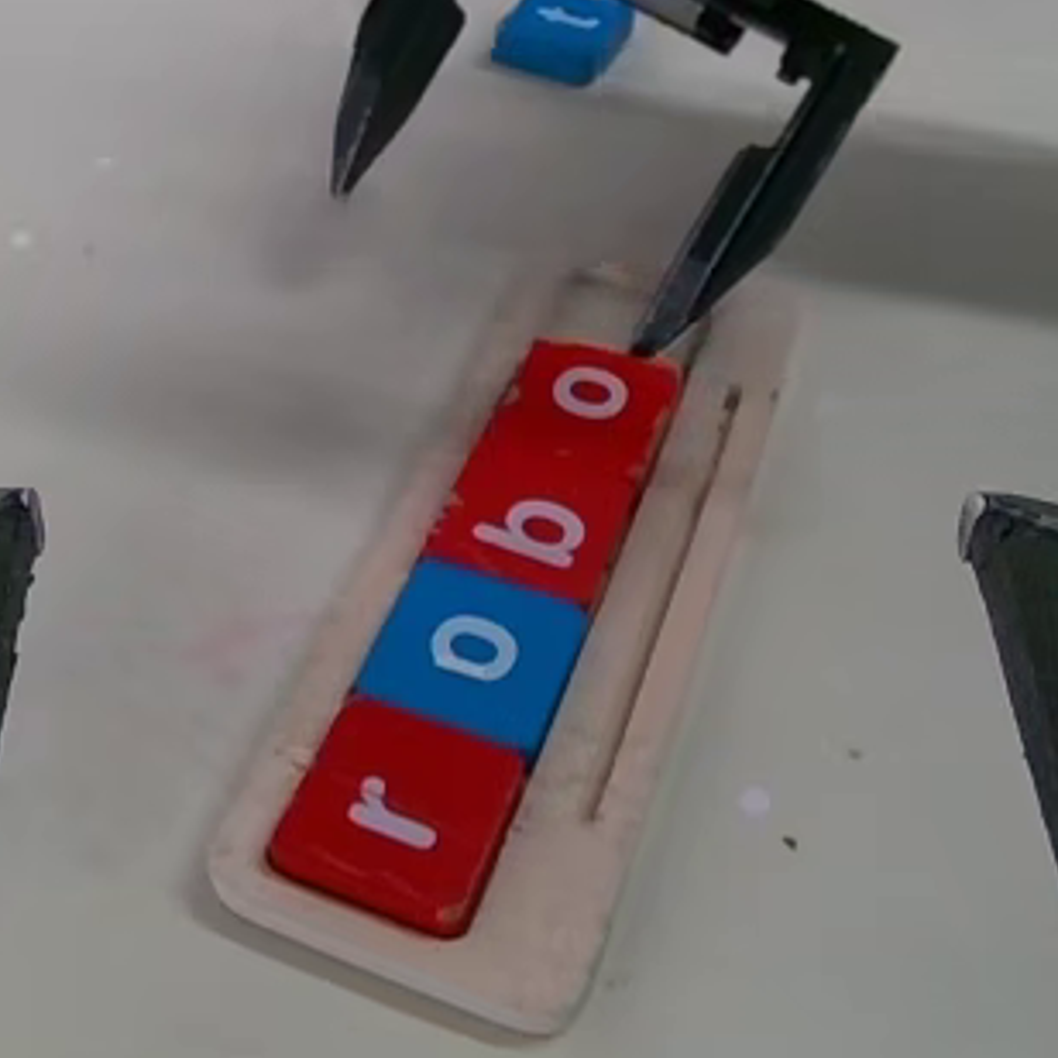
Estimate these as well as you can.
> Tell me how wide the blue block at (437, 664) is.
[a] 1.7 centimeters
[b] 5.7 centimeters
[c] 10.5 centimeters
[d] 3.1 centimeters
d
